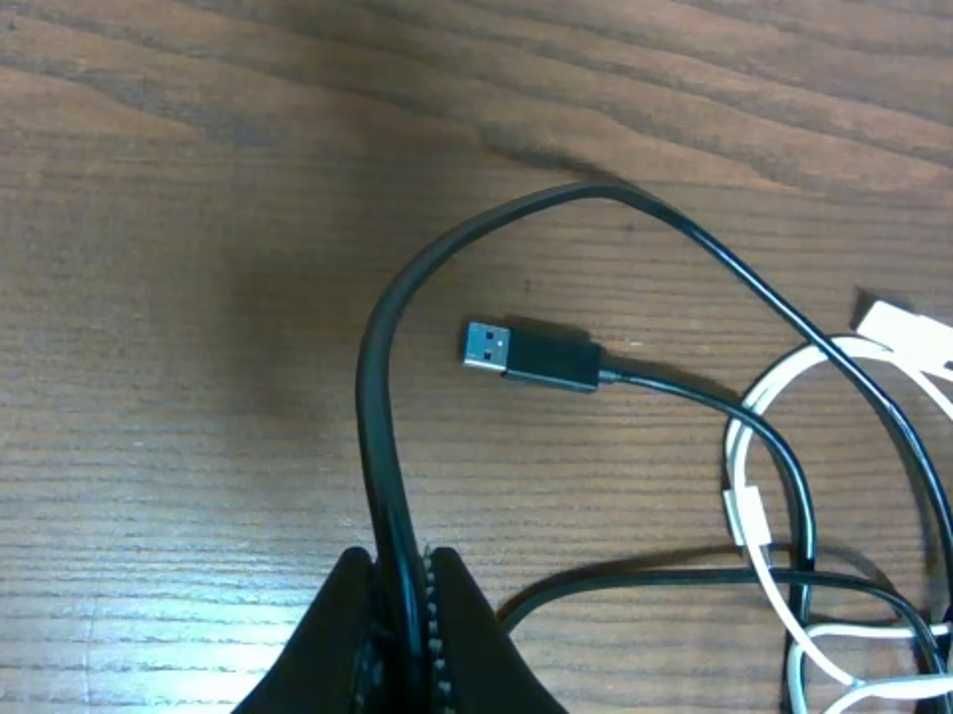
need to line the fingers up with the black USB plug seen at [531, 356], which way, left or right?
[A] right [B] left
A
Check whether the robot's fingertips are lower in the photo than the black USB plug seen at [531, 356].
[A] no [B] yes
B
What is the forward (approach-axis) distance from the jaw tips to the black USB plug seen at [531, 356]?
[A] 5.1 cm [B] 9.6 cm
B
